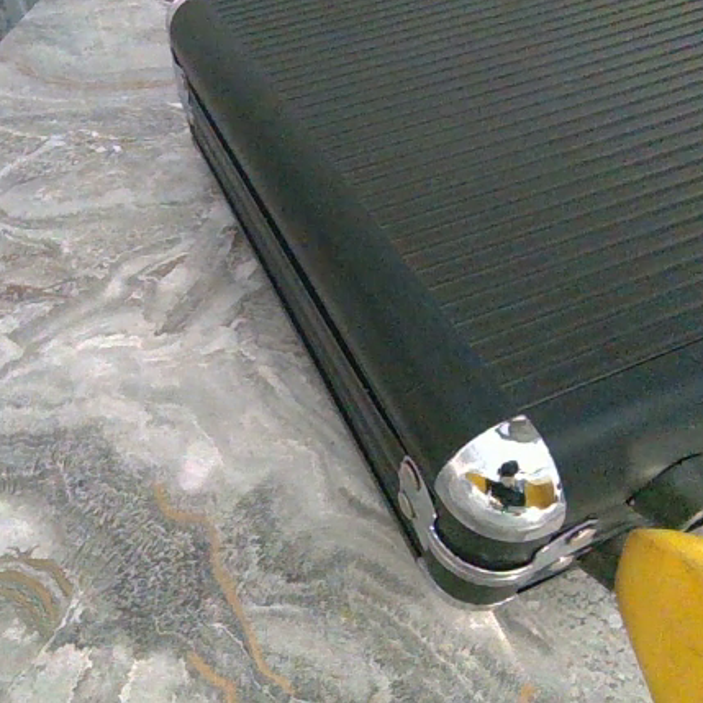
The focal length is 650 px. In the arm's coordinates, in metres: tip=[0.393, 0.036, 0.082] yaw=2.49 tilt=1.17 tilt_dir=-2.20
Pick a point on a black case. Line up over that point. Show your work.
Black case: pixel (502, 158)
Where the gripper would land: (309, 684)
Error right in the image ~ 0.050 m
Error up in the image ~ 0.095 m
Image right, in the arm's axes = (cos(yaw), sin(yaw)) = (cos(2.49), sin(2.49)) = (-0.795, 0.606)
Image up, in the arm's axes = (-sin(yaw), cos(yaw)) = (-0.606, -0.795)
Move = error right * image right + error up * image up = 0.050 * (-0.795, 0.606) + 0.095 * (-0.606, -0.795) = (-0.097, -0.045) m
Goal = tip + move = (0.393, 0.036) + (-0.097, -0.045) = (0.296, -0.009) m
Length of the move = sqrt((-0.097)**2 + (-0.045)**2) = 0.107 m
Lined up already (within 0.02 m)? 0.107 >= 0.02, so no
